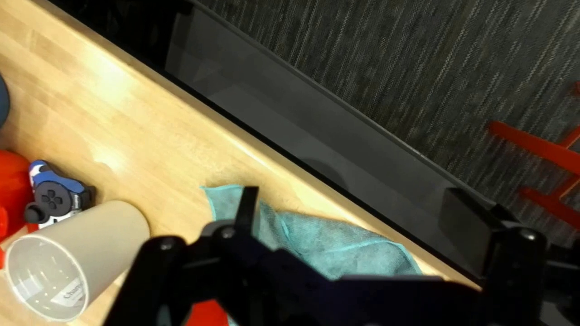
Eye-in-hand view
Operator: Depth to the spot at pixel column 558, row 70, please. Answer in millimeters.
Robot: About 1145 millimeters from the camera.
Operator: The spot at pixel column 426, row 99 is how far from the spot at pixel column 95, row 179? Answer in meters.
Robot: Close to 1.180 meters.
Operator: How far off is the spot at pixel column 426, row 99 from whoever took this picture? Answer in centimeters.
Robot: Depth: 127.9 centimeters.
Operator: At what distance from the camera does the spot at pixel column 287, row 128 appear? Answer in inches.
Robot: Maybe 56.7 inches.
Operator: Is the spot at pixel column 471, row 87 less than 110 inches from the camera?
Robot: yes
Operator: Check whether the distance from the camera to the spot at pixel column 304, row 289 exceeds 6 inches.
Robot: no
